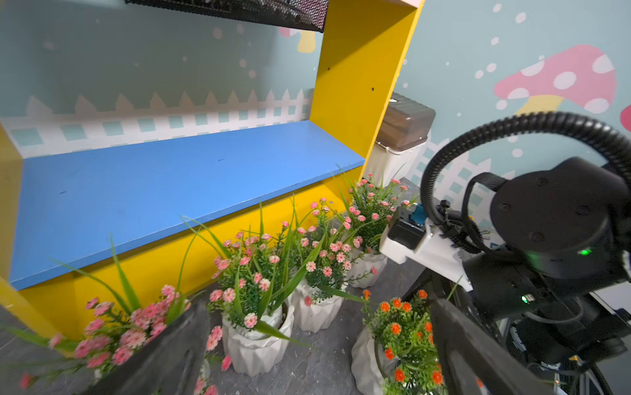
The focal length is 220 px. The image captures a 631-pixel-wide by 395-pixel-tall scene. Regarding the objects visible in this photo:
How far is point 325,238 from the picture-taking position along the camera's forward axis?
269mm

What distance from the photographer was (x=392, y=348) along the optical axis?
0.676 feet

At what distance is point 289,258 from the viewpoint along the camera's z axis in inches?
9.26

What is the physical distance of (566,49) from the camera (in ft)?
1.503

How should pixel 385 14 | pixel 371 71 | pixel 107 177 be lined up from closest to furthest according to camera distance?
pixel 107 177
pixel 385 14
pixel 371 71

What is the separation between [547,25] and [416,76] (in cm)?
28.1

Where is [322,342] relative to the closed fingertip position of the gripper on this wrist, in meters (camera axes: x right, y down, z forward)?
(0.005, 0.159, 0.230)

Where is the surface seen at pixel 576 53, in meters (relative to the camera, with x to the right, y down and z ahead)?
(0.529, -0.264, 0.450)

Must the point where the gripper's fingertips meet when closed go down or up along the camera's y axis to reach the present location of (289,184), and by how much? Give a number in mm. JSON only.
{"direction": "up", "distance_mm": 61}

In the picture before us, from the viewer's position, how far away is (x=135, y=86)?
46.5cm

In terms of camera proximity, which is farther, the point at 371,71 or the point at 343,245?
the point at 371,71

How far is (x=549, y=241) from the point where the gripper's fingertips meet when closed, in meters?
0.156

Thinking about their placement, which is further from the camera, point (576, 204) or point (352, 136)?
point (352, 136)

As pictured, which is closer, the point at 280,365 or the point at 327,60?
the point at 280,365

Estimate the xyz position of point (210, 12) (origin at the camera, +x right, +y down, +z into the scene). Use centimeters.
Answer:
(-17.1, -26.4, 34.7)

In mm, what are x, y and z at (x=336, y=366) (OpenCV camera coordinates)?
(24, 228, 307)

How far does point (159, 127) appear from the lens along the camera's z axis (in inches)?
21.08

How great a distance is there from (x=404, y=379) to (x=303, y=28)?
1.876ft

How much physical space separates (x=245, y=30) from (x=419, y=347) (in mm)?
678

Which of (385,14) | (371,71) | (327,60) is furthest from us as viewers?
(327,60)

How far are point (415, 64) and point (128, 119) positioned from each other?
77.0 centimetres

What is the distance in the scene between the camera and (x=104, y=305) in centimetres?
16.9

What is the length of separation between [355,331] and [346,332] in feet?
0.051

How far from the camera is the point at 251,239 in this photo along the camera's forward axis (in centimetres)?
23.4

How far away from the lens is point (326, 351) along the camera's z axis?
0.318m

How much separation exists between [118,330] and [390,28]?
484 mm

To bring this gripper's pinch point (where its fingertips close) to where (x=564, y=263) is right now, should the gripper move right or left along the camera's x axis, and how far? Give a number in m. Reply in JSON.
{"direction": "right", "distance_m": 0.160}
